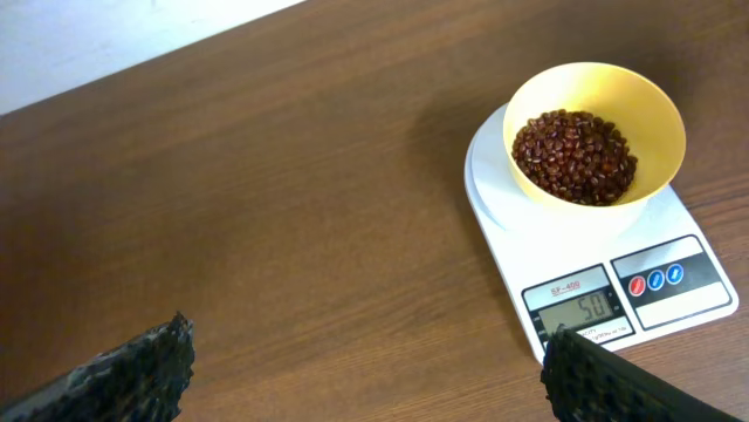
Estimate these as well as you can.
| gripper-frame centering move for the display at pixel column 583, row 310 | right by 16.1 centimetres, then down by 12.4 centimetres |
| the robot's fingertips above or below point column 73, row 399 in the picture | above |
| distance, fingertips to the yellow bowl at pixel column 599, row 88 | 29.9 centimetres |
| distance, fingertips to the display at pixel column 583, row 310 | 25.7 centimetres |
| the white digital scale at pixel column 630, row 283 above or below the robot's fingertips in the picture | above |
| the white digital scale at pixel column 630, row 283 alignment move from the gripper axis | right by 19.7 centimetres, then down by 10.5 centimetres |
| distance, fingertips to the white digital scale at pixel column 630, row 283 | 27.8 centimetres |
